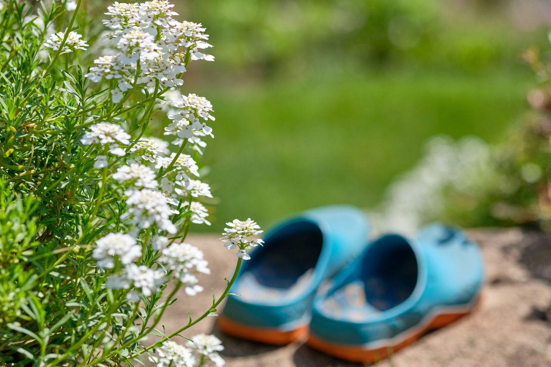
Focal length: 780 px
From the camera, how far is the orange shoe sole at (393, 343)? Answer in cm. 82.8 centimeters
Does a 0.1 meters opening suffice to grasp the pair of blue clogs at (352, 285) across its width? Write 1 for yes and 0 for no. 0
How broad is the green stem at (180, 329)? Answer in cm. 0.2 centimeters
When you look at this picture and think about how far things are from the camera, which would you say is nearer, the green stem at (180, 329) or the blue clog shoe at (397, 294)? the green stem
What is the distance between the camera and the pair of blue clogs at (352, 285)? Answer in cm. 91.3 centimeters
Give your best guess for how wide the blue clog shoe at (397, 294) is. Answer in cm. 11.7 centimeters
